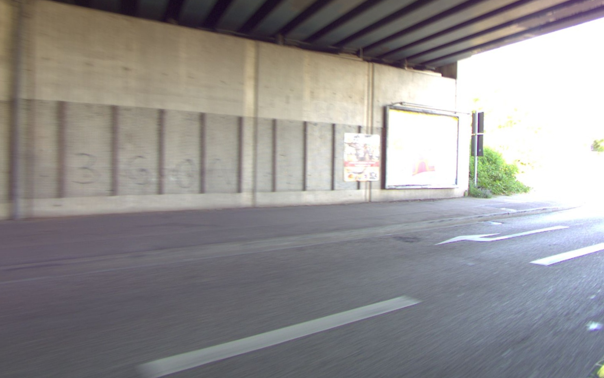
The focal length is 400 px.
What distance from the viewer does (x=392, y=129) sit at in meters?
13.7

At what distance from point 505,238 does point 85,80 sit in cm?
945

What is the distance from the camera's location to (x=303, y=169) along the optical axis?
12.0 metres

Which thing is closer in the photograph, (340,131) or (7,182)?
(7,182)

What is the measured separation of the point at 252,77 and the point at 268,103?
0.80 meters

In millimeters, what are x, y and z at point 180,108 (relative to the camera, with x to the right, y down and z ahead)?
(-3023, -1918, 9840)

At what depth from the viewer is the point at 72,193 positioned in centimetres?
867

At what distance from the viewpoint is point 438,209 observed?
458 inches

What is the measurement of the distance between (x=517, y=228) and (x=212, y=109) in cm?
796

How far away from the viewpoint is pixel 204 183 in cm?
1031

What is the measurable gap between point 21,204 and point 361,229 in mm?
7134

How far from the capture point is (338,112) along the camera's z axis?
12565 millimetres

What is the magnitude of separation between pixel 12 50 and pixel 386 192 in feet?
36.1

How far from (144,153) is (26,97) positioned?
2.61m

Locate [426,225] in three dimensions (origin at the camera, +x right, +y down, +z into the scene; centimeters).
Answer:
(302, 84, 1000)

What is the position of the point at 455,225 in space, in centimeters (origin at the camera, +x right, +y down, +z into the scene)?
(375, 84, 1016)

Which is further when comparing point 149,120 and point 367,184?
point 367,184

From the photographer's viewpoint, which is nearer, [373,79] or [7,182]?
[7,182]

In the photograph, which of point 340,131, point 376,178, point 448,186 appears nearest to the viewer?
point 340,131

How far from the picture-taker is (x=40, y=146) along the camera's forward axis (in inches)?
326

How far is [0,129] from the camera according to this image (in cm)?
785

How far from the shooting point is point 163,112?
9.58m

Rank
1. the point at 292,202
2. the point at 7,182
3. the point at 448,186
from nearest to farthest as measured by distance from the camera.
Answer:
the point at 7,182 → the point at 292,202 → the point at 448,186
